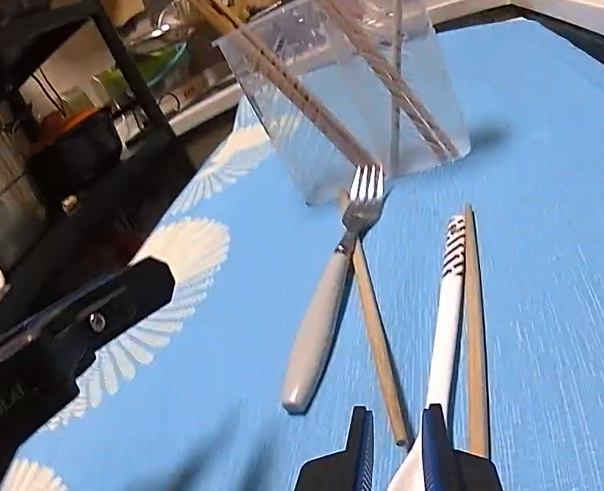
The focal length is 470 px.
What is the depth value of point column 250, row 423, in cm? 20.5 cm
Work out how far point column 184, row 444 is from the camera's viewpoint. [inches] 8.5 in
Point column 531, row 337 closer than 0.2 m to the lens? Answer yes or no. Yes
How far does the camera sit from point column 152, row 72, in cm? 135.0 cm
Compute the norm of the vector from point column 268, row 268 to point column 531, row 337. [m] 0.195 m
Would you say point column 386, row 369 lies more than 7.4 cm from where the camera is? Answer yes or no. Yes
